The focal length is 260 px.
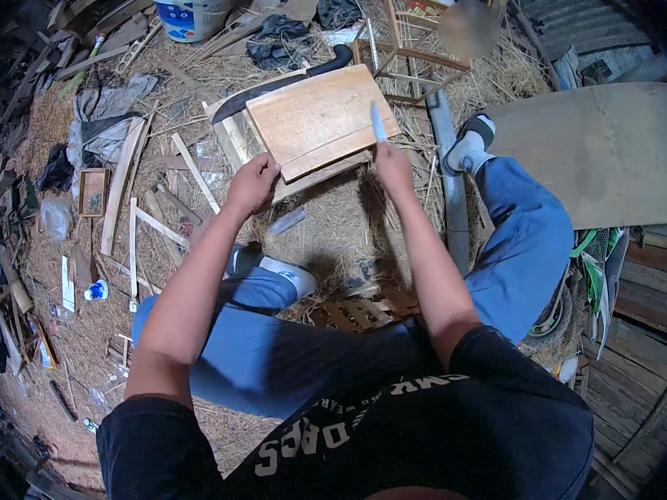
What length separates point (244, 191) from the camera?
0.381 meters

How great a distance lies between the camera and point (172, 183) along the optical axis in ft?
2.177

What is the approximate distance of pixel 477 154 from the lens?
617mm

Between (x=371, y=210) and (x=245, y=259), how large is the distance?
1.371 ft

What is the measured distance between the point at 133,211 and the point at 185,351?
2.094ft

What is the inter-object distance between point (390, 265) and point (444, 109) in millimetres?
593

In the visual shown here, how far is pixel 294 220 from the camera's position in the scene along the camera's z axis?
0.709 metres

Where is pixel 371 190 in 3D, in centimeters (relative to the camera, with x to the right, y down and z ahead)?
(11.8, -18.5, 78.4)

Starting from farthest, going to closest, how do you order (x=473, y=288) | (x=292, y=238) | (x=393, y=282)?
(x=393, y=282)
(x=292, y=238)
(x=473, y=288)

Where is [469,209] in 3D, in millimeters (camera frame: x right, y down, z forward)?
(525, -159, 881)

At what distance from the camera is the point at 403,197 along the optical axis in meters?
0.429

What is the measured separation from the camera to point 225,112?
454mm

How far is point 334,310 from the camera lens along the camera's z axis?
2.246 feet

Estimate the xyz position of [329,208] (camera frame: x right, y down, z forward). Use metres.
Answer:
(-0.012, -0.121, 0.743)

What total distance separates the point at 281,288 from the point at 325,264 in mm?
211

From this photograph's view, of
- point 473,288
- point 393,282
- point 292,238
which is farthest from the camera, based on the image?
point 393,282

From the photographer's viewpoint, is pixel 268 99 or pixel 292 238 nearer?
pixel 268 99

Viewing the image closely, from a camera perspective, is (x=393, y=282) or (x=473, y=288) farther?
(x=393, y=282)

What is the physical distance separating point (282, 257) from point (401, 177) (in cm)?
42.6

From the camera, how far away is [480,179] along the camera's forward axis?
0.575m

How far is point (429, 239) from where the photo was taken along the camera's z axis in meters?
0.395

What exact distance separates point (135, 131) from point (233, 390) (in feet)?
2.580
